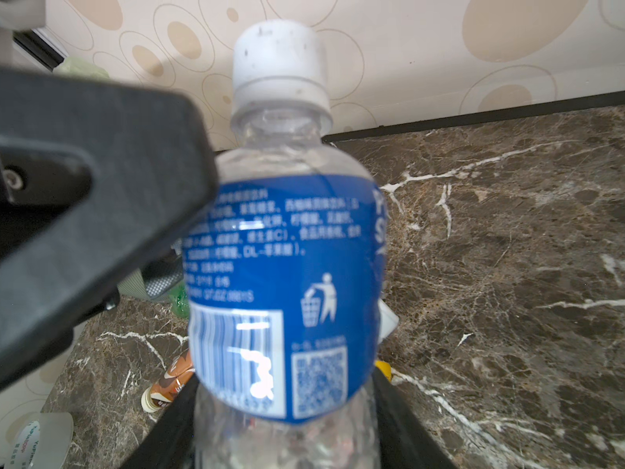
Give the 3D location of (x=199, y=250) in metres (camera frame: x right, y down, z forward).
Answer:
(-0.026, 0.003, 0.058)

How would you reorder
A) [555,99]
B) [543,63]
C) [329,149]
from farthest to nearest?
[555,99], [543,63], [329,149]

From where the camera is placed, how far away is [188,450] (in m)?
0.066

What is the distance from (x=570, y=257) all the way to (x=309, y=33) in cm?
32.3

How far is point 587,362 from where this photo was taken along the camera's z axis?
240mm

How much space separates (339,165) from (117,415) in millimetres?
552

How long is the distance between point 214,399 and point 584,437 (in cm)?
30.0

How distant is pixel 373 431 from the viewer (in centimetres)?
6.8

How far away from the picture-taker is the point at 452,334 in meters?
0.282

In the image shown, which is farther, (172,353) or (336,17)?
(172,353)

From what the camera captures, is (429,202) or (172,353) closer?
(429,202)

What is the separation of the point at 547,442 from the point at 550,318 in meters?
0.093

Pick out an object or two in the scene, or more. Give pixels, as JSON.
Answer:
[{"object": "clear plastic bottle", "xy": [287, 251]}]

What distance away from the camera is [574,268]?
0.270 meters

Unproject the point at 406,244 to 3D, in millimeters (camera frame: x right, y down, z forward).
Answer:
(115, 11, 340)

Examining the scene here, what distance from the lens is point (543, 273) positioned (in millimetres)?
277

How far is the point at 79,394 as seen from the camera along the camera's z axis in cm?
45.4

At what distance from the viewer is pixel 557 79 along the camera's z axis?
1.156ft
